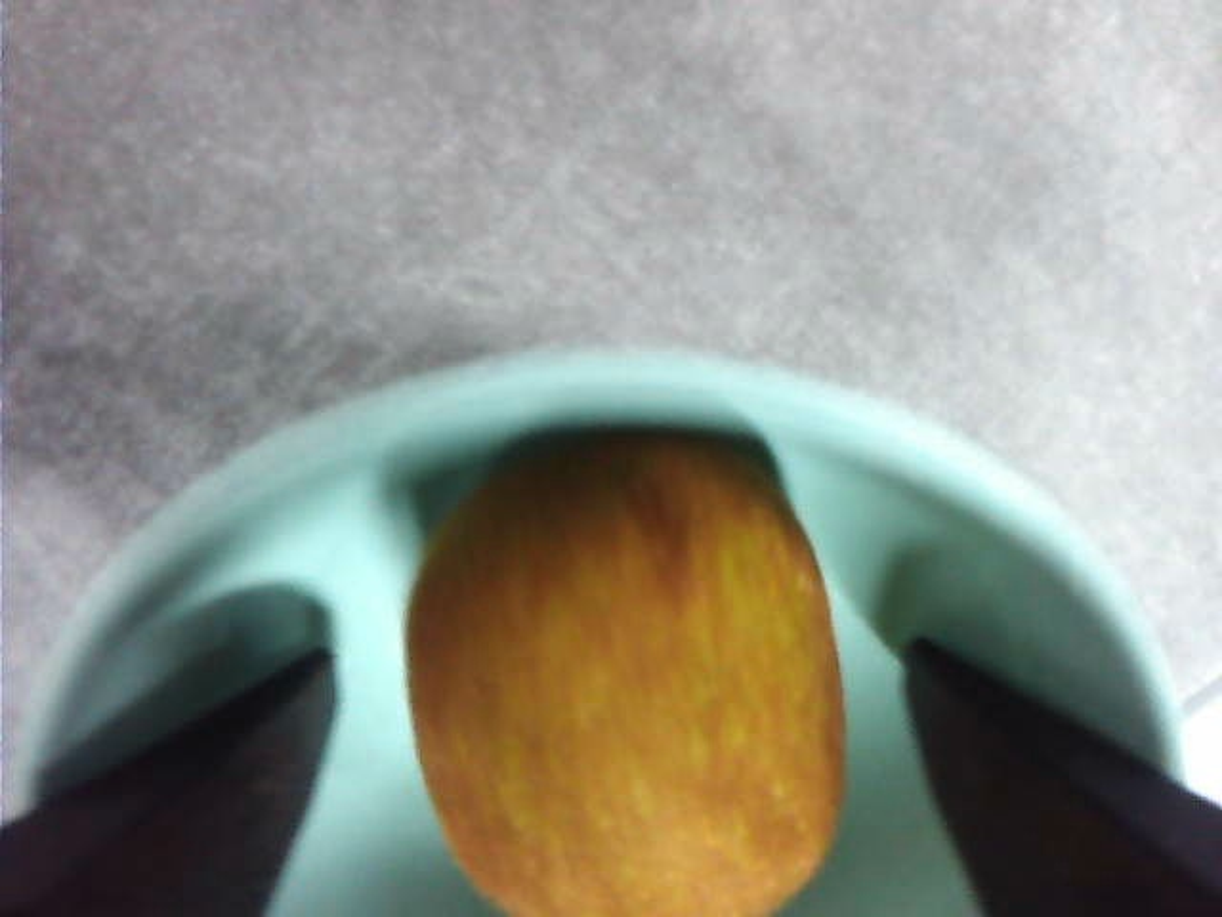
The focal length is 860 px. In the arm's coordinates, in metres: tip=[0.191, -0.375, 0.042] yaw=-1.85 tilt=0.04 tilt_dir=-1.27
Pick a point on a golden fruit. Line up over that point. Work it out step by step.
Golden fruit: pixel (629, 673)
Where the gripper would land: (632, 667)
Error right in the image ≈ -0.002 m
Error up in the image ≈ 0.018 m
Image right, in the arm's axes = (cos(yaw), sin(yaw)) = (cos(-1.85), sin(-1.85)) = (-0.276, -0.961)
Image up, in the arm's axes = (-sin(yaw), cos(yaw)) = (0.961, -0.276)
Move = error right · image right + error up · image up = -0.002 · (-0.276, -0.961) + 0.018 · (0.961, -0.276) = (0.018, -0.003) m
Target = tip + move = (0.191, -0.375) + (0.018, -0.003) = (0.209, -0.378) m
Length of the move = √(0.018² + (-0.003)²) = 0.018 m
Lined up to begin with (within 0.02 m)? 0.018 < 0.02, so yes
